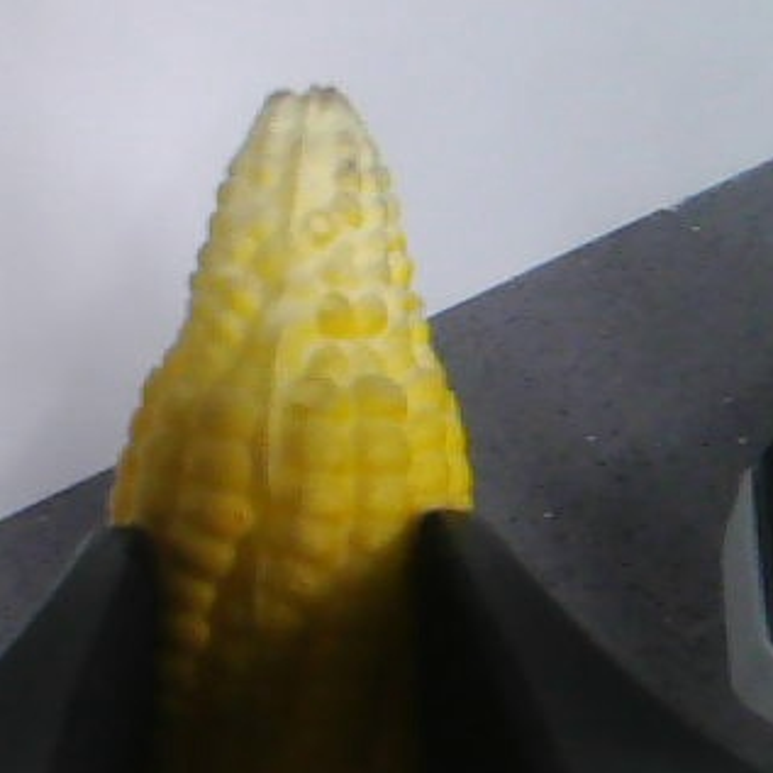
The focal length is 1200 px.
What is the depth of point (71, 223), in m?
0.529
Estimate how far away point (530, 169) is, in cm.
64.2
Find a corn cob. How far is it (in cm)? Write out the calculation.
Location: (296, 427)
Endpoints: (113, 512), (423, 512)
Apparent size = 423 - 113 = 310 px
Physical size ≈ 3.0 cm
Depth = focal length × physical size / apparent size = 1200 × 3.0 / 310 = 11.6 cm
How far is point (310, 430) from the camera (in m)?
0.109
